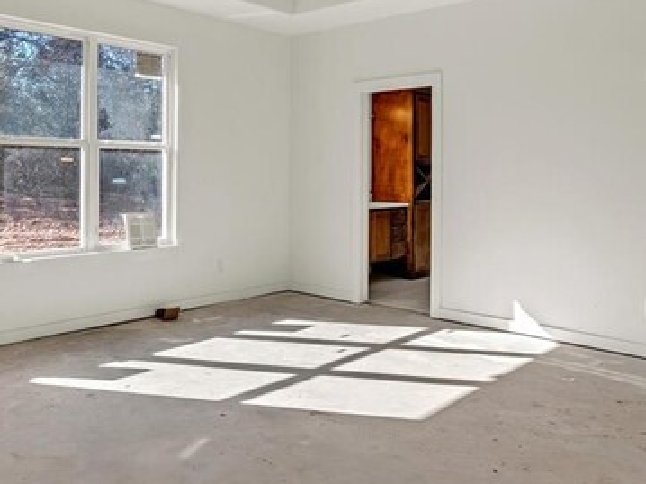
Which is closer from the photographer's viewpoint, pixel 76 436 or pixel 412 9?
pixel 76 436

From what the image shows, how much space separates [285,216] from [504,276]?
2334 mm

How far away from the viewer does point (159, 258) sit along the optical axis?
522 centimetres

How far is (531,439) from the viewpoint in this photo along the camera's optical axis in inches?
121

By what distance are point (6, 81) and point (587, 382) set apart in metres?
4.38

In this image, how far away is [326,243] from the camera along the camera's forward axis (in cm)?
609

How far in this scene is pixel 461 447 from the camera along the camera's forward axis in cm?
298

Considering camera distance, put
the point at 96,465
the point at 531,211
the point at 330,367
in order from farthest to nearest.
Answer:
the point at 531,211 → the point at 330,367 → the point at 96,465

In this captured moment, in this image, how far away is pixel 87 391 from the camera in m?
3.51

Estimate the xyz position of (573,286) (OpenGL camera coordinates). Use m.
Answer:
(1.82, -0.31, -4.63)

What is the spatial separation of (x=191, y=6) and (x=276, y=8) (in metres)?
0.73

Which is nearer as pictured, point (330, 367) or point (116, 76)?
point (330, 367)

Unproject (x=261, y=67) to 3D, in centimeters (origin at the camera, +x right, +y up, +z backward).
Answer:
(-62, 175, -590)

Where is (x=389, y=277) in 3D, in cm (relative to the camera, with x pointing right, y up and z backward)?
(79, -41, -750)

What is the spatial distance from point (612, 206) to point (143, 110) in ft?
12.3

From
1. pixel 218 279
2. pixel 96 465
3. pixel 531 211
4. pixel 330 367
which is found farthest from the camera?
pixel 218 279

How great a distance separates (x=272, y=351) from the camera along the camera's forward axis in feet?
14.3

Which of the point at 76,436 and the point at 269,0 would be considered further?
the point at 269,0

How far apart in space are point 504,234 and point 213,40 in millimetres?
3079

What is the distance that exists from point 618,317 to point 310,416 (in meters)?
2.46

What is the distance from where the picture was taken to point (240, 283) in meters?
5.94

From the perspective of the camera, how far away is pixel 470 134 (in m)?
5.03

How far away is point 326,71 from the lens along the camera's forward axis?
5.91 metres
